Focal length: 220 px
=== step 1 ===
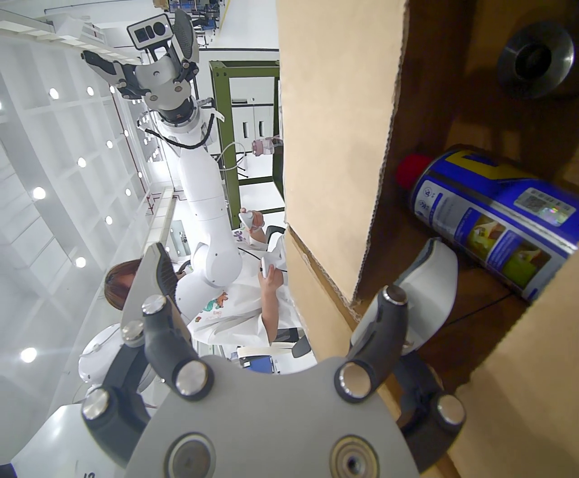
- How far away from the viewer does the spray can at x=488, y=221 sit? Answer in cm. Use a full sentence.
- From the viewpoint of this photo, the spray can at x=488, y=221 is 12 centimetres away.
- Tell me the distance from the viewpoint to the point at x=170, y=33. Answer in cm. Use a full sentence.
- From the look of it, the point at x=170, y=33 is 31 centimetres from the camera.
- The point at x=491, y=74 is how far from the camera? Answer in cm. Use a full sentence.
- The point at x=491, y=74 appears at a camera distance of 14 centimetres.
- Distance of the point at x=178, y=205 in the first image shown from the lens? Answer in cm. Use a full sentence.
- The point at x=178, y=205 in the first image shown has a depth from the camera of 661 centimetres.
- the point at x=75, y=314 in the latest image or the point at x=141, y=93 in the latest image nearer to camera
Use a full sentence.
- The point at x=75, y=314 in the latest image and the point at x=141, y=93 in the latest image differ in depth, and the closer of them is the point at x=141, y=93 in the latest image.
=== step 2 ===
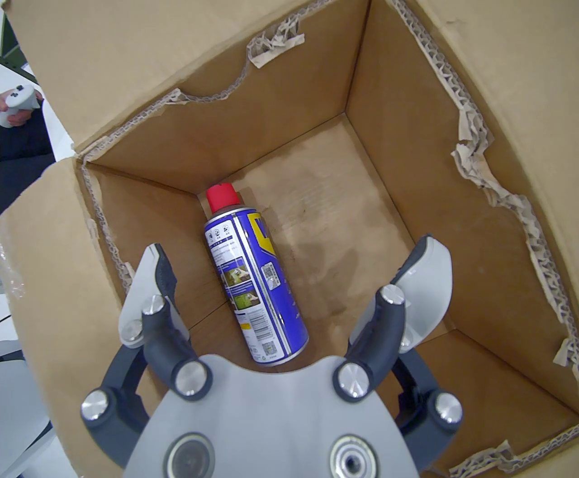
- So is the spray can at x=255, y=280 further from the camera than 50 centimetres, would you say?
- no
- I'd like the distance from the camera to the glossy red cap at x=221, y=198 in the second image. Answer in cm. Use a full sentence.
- The camera depth at the glossy red cap at x=221, y=198 in the second image is 24 centimetres.
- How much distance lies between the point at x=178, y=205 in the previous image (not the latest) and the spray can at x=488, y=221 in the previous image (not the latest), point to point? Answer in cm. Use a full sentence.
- The vector from the point at x=178, y=205 in the previous image (not the latest) to the spray can at x=488, y=221 in the previous image (not the latest) has a length of 734 centimetres.
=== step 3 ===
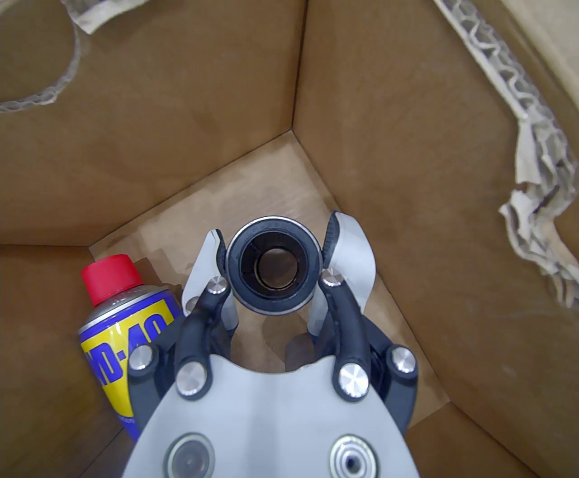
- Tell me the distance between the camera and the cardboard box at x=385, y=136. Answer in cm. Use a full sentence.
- The camera sees the cardboard box at x=385, y=136 at a depth of 9 centimetres.
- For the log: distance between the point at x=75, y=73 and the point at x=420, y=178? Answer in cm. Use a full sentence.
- The distance separating the point at x=75, y=73 and the point at x=420, y=178 is roughly 14 centimetres.
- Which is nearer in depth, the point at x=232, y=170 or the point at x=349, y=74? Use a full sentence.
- Between the point at x=232, y=170 and the point at x=349, y=74, the one more in the foreground is the point at x=349, y=74.
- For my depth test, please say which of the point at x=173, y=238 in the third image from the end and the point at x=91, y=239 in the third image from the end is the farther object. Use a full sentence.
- Of the two, the point at x=173, y=238 in the third image from the end and the point at x=91, y=239 in the third image from the end, the farther is the point at x=173, y=238 in the third image from the end.
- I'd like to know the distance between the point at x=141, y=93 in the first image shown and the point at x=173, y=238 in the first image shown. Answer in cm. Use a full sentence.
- distance from the point at x=141, y=93 in the first image shown to the point at x=173, y=238 in the first image shown is roughly 699 centimetres
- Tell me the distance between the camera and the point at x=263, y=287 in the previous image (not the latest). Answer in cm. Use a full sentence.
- The point at x=263, y=287 in the previous image (not the latest) sits 21 centimetres from the camera.
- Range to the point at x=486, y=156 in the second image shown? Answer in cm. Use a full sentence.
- From the look of it, the point at x=486, y=156 in the second image shown is 11 centimetres from the camera.
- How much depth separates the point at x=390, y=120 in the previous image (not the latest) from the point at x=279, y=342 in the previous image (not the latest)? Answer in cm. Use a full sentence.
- Compared with the point at x=390, y=120 in the previous image (not the latest), the point at x=279, y=342 in the previous image (not the latest) is farther from the lens by 3 centimetres.
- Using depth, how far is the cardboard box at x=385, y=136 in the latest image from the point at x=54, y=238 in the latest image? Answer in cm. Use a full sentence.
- The Euclidean distance from the cardboard box at x=385, y=136 in the latest image to the point at x=54, y=238 in the latest image measures 22 centimetres.
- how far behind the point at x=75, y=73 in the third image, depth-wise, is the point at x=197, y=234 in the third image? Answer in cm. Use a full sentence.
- The depth of the point at x=197, y=234 in the third image exceeds that of the point at x=75, y=73 in the third image by 12 centimetres.
